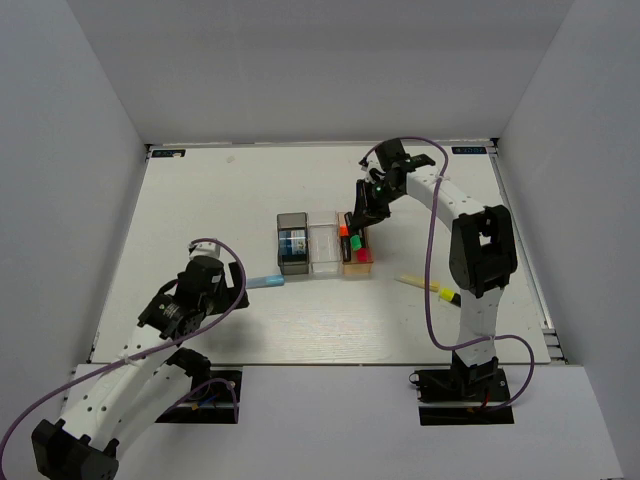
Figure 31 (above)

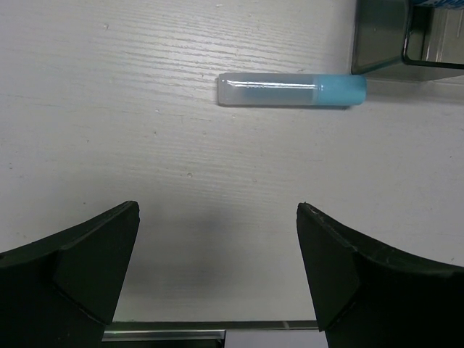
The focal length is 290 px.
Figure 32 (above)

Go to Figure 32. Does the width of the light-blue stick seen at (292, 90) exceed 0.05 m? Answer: no
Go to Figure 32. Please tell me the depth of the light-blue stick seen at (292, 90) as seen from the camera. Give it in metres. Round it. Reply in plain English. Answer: Measured from the camera, the light-blue stick seen at (292, 90) is 0.22 m away.
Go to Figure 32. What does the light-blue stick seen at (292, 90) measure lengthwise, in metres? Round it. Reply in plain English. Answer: The actual length of the light-blue stick seen at (292, 90) is close to 0.12 m.
